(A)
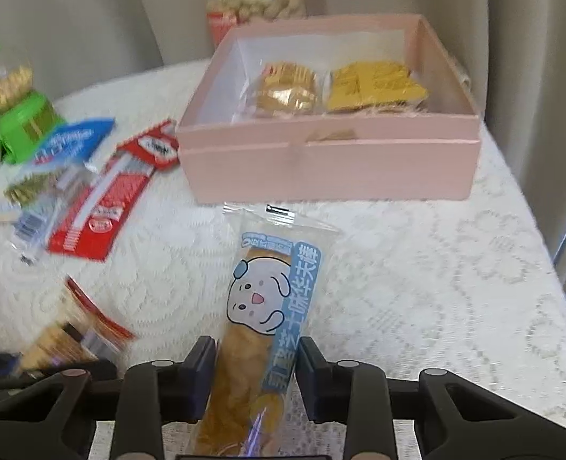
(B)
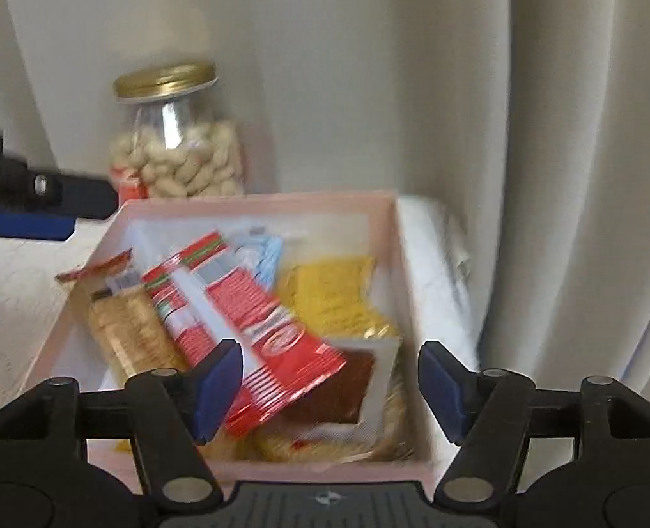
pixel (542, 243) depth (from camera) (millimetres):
378
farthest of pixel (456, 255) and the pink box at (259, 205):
pixel (456, 255)
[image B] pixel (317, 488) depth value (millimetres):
58
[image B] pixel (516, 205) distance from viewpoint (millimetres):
373
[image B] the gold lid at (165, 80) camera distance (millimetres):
333
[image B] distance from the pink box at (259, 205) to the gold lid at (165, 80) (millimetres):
127
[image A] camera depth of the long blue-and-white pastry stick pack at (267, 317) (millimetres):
121
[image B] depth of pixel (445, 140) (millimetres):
370
